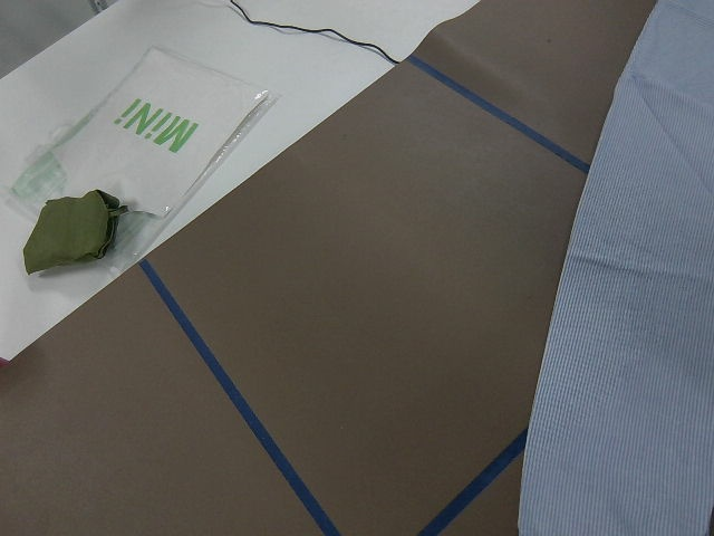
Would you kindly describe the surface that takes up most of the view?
A brown surface with blue stripes
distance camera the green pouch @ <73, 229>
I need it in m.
0.708 m
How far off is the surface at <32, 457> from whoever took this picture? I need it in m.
0.489 m
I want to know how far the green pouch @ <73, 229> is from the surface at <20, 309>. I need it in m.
0.128 m
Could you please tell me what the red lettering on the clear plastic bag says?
The lettering is actually green, and it reads "MiNi".
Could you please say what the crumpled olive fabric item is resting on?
The edge of a clear plastic bag
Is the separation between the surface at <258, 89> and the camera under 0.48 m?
No
